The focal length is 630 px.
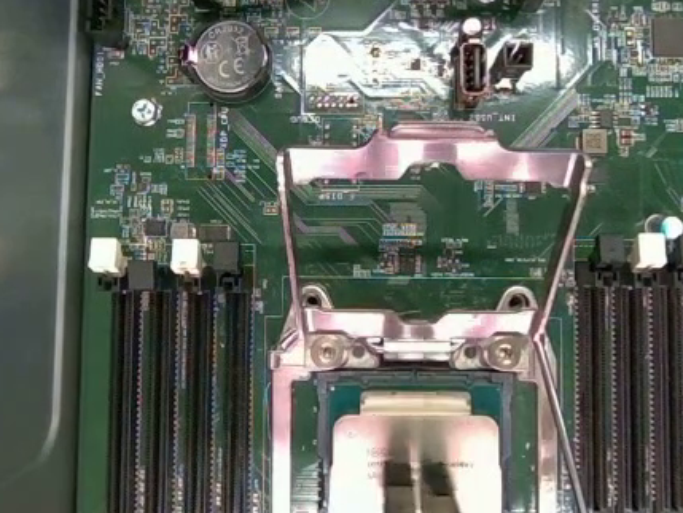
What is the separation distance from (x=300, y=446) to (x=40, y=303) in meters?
0.076

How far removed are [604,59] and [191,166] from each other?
0.389 ft

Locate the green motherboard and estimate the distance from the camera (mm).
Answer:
(659, 147), 168 mm

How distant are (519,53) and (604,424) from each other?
102 mm

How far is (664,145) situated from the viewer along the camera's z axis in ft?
0.550

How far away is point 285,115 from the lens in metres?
0.173

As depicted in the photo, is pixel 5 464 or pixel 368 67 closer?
pixel 5 464

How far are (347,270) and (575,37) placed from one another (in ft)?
0.298

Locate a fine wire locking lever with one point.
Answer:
(565,448)

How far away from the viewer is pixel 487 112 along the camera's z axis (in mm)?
170

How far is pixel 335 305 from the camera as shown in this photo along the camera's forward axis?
0.172 meters

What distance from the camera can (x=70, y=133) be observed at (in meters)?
0.171

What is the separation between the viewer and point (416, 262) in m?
0.171

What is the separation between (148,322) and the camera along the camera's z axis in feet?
0.561

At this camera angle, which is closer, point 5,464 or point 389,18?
point 5,464

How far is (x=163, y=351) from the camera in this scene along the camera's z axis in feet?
0.563

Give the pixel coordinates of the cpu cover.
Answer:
(298, 225)

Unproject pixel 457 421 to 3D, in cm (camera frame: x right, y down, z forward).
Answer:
(3.0, 4.2, 16.2)

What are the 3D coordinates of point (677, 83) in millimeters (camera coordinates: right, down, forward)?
(94, -48, 167)
